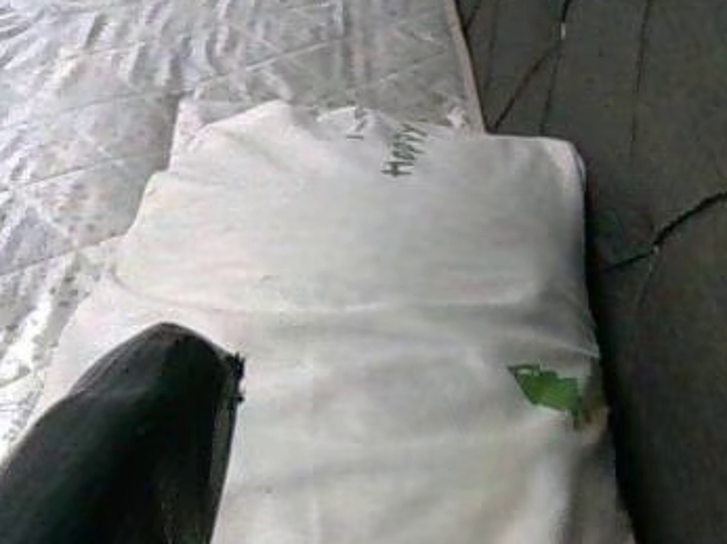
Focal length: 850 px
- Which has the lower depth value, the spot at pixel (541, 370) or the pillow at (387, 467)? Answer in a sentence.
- The pillow at (387, 467) is nearer the lens.
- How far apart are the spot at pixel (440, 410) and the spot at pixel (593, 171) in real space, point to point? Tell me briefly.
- Straight line: 268 mm.
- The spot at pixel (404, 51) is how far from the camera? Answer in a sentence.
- I'd say 1012 mm.
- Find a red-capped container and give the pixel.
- I can't tell, because I don't see any red-capped container.
